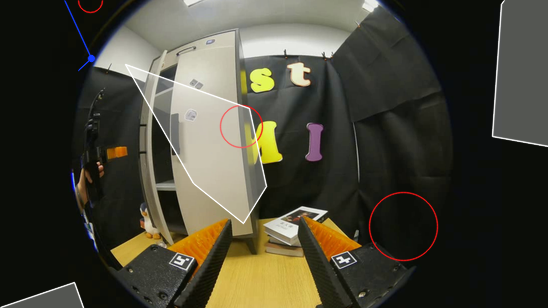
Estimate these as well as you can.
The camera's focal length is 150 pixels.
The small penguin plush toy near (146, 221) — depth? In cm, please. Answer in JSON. {"value_cm": 52.4}
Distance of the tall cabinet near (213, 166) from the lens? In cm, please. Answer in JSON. {"value_cm": 44.3}
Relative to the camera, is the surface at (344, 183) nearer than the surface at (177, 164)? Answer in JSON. {"value": false}
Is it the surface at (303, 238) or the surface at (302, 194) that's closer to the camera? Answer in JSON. {"value": "surface at (303, 238)"}
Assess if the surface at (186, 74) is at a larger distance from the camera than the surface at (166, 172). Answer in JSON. {"value": false}
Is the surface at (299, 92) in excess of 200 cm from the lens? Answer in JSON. {"value": false}
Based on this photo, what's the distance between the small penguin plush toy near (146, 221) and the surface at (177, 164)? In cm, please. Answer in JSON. {"value_cm": 56.9}
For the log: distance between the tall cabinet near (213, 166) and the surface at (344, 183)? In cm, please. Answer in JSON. {"value_cm": 106.9}
